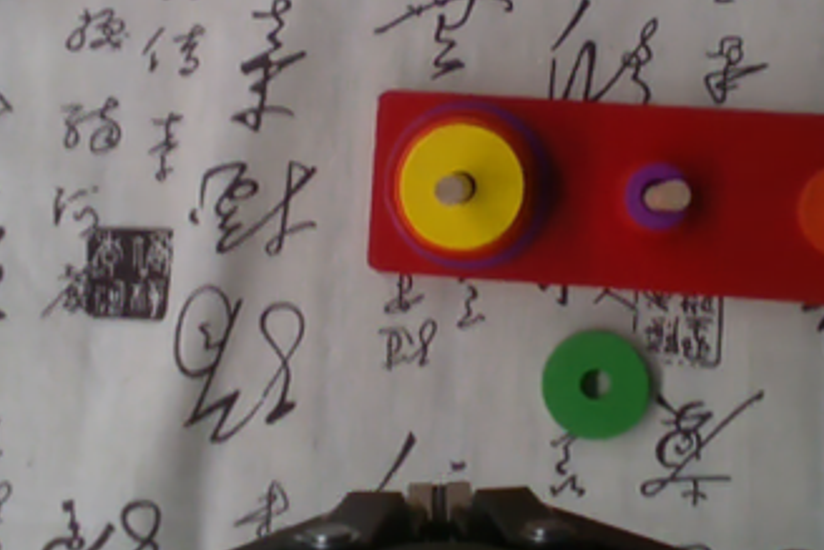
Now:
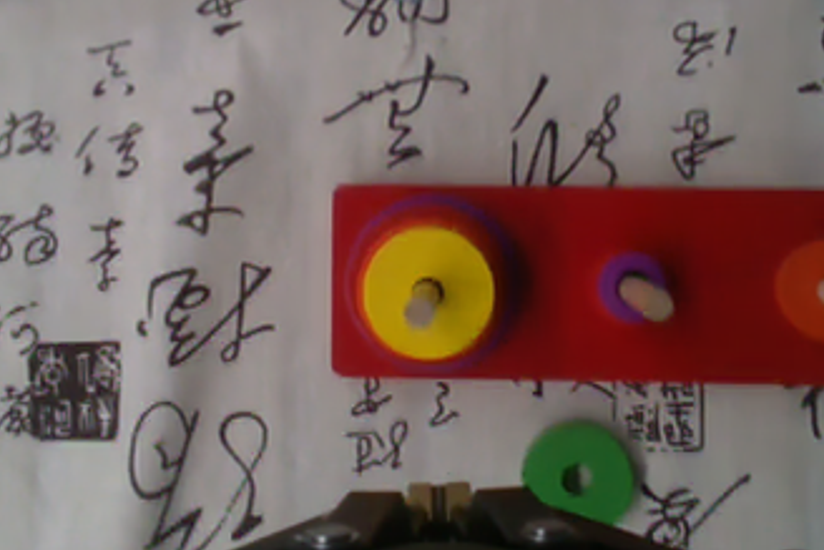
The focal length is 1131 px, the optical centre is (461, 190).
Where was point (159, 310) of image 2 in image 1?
[210, 200]
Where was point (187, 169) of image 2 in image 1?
[243, 70]
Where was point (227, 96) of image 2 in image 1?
[285, 3]
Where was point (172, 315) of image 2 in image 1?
[221, 205]
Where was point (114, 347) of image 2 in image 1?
[167, 234]
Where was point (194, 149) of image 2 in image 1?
[251, 51]
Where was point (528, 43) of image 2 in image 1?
out of view
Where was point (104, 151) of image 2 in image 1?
[168, 50]
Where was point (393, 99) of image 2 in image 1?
[440, 13]
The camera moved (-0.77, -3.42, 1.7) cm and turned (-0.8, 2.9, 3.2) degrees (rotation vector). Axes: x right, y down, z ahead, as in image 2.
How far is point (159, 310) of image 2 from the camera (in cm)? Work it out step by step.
Same point in image 1: (210, 200)
Lens distortion: small
Without the rotation = (210, 200) rotated by (0.8, -2.9, -3.2) degrees = (150, 200)
Disparity in y = 200 - 310 = -110 px
Pixels from centre = 200 - 190 = 10 px
Depth = (focal length * move down - pixels from centre * move ahead) / disparity = (1131 * (-3.42) - 10 * 1.7) / (-110) = (-3868.02 - 17) / (-110) = -3885.02 / (-110) = 35.3 cm
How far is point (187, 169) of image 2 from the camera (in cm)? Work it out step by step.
Same point in image 1: (243, 70)
Lens distortion: small
Without the rotation = (243, 70) rotated by (0.8, -2.9, -3.2) degrees = (176, 67)
Disparity in y = 67 - 169 = -102 px
Pixels from centre = 67 - 190 = -123 px
Depth = (focal length * move down - pixels from centre * move ahead) / disparity = (1131 * (-3.42) - (-123) * 1.7) / (-102) = (-3868.02 - (-209.1)) / (-102) = -3658.92 / (-102) = 35.9 cm
